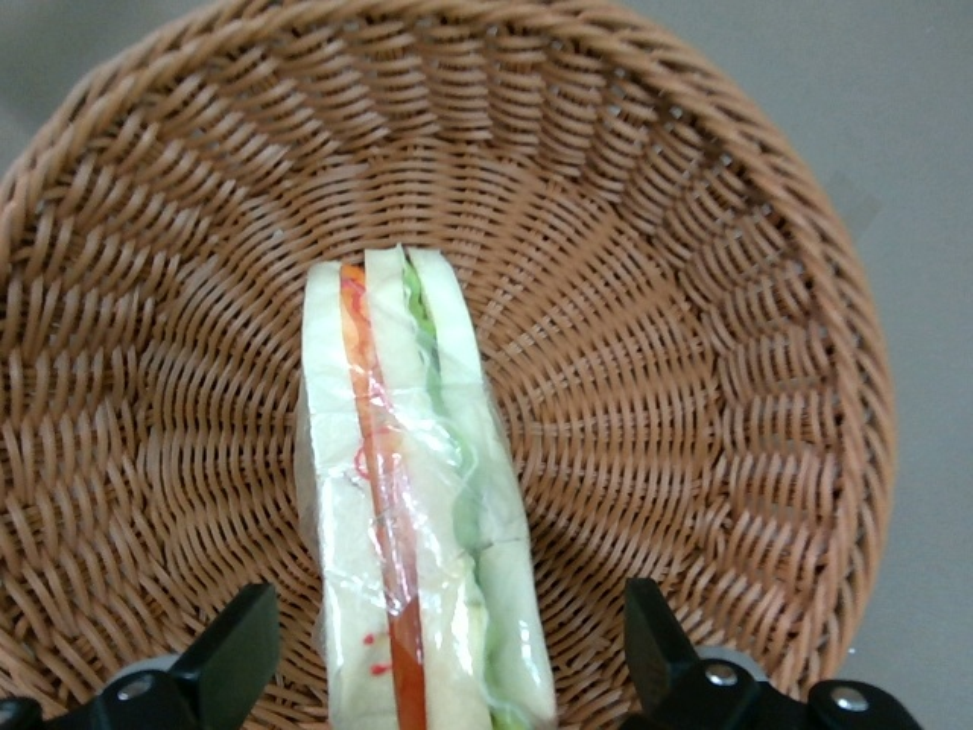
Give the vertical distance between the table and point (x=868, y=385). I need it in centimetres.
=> 5.7 cm
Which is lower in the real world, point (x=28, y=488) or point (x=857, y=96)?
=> point (x=857, y=96)
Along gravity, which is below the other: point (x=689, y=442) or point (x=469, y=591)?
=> point (x=689, y=442)
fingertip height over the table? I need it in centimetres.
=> 7.2 cm
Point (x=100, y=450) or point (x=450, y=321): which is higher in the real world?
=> point (x=450, y=321)
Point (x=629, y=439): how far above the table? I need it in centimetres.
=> 1.5 cm
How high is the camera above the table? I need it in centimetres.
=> 23.4 cm
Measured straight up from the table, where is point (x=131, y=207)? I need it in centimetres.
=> 3.6 cm
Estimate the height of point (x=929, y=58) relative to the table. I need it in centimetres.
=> 0.0 cm
